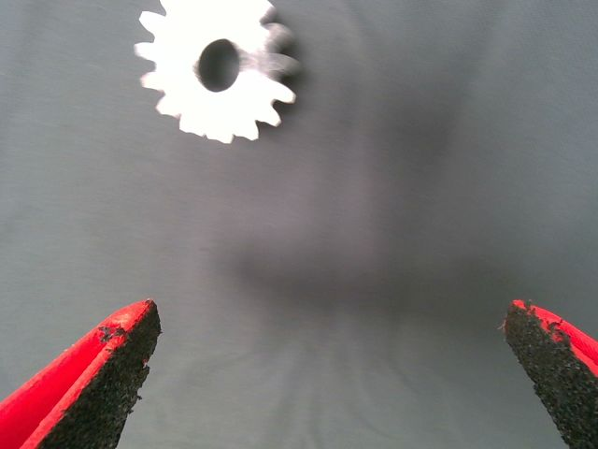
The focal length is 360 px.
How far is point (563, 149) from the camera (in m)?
0.134
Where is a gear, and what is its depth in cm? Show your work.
Position in the image: (225, 114)
Edges: (153, 71), (291, 71)
Span in pixels = 291 - 153 = 138 px
True span: about 4.4 cm
Distance from the camera = focal length * true span / span in pixels = 360 * 4.4 / 138 = 11.5 cm
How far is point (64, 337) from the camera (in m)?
0.168
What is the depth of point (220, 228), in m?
0.147
